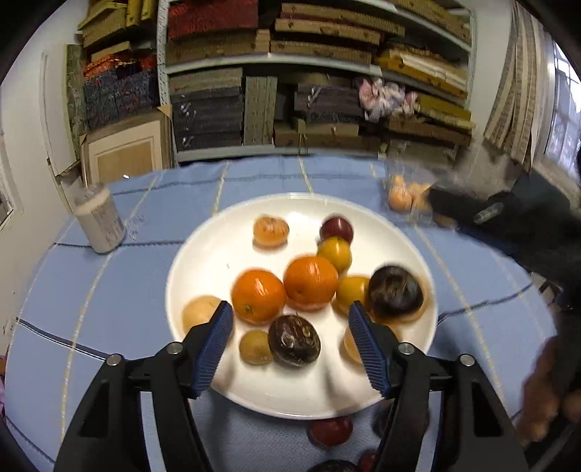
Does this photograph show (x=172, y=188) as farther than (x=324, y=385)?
Yes

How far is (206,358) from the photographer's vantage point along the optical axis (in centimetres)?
7.6

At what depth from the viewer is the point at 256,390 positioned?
0.439 feet

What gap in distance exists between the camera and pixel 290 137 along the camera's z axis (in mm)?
1116

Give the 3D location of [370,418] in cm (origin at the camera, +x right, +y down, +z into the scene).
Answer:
(6.3, 13.8, 13.2)

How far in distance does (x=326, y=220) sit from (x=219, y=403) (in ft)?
0.69

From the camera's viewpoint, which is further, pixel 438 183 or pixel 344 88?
pixel 344 88

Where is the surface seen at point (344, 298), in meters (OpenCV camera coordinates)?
(0.045, 0.044, 0.186)

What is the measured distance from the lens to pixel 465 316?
0.20 metres

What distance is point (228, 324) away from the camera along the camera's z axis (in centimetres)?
10.9

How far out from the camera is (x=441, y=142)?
43.64 inches

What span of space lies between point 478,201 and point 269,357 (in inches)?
6.36

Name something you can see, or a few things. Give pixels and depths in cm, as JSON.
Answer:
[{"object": "round white plate", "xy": [203, 261], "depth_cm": 22.2}, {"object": "light blue cloth", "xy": [120, 291], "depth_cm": 20.4}, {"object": "dark purple fruit", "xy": [294, 340], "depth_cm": 14.8}, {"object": "pale cylindrical container", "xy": [100, 223], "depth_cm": 21.7}]

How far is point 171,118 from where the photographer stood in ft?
2.98

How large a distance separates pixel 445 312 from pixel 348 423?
17.1cm

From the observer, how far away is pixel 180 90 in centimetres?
84.5

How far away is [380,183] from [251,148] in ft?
3.01

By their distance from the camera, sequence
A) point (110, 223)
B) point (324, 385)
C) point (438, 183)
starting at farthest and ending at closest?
point (438, 183) → point (110, 223) → point (324, 385)
